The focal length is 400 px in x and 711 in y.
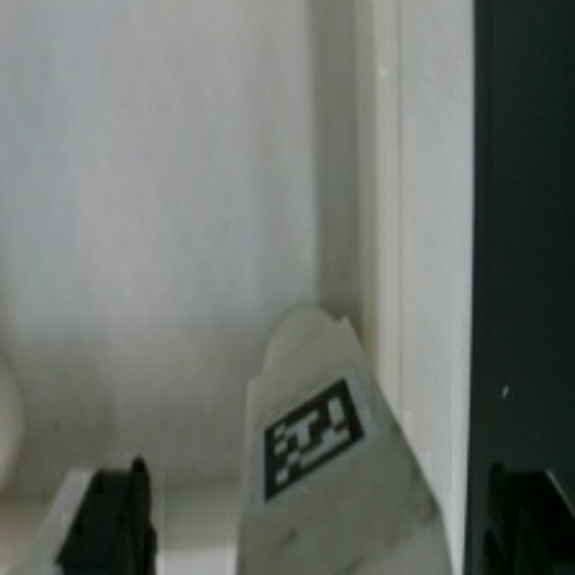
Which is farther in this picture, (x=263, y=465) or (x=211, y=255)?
(x=211, y=255)

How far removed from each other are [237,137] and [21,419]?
0.091 meters

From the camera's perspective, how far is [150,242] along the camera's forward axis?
0.137 metres

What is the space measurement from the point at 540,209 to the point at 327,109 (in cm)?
8.0

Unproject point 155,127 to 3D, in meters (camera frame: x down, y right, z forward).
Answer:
(-0.029, -0.045, 0.133)

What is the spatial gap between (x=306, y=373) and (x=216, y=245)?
49 millimetres

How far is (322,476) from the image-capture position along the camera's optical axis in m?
0.075

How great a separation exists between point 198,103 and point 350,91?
0.165 ft

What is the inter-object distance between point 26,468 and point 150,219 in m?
0.067

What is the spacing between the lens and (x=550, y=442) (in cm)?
15.5

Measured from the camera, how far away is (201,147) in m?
0.135

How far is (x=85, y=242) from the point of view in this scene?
136mm

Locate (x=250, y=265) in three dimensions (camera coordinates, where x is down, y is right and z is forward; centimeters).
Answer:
(-0.3, -1.4, 14.0)

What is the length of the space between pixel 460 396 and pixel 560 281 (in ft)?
0.193

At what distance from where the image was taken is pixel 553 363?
152 millimetres

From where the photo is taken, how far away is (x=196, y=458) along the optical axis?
0.145 metres

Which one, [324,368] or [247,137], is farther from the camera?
[247,137]

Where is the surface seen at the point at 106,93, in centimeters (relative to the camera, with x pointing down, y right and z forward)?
(-3.4, -6.0, 13.1)

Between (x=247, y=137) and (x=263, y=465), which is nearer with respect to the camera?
(x=263, y=465)

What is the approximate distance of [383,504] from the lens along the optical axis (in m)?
0.063

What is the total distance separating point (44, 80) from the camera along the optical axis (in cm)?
13.0
